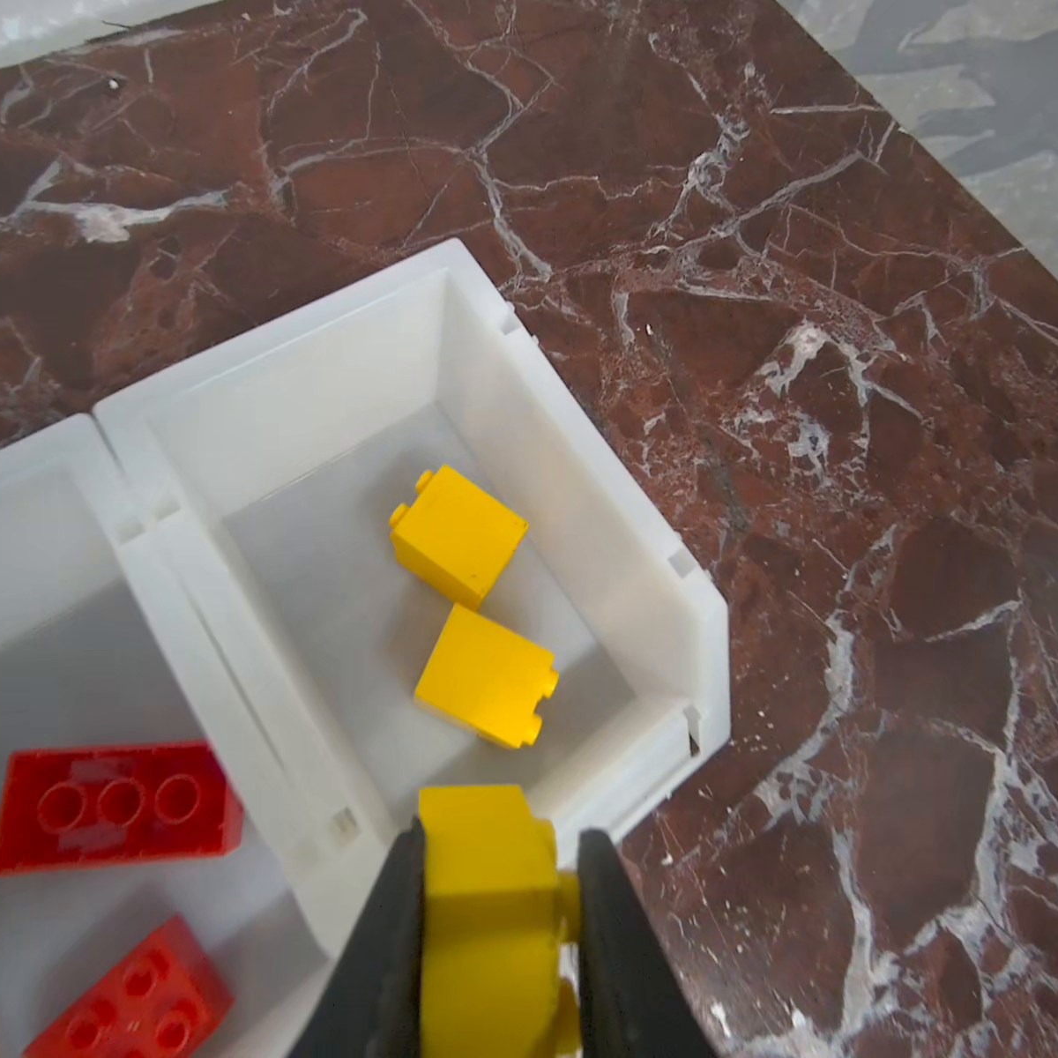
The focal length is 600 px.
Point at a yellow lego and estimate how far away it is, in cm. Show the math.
Location: (459, 534)
Endpoints: (411, 505), (503, 571)
Apparent size = √((503 − 411)² + (571 − 505)²) = 113 px
Real size ≈ 3.9 cm
Distance = focal length × real size / apparent size = 600 × 3.9 / 113 = 20.7 cm
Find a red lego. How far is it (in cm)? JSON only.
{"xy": [100, 806], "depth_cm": 17.9}
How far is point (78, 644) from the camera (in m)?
0.212
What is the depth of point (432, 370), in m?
0.240
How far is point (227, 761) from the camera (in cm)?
14.1
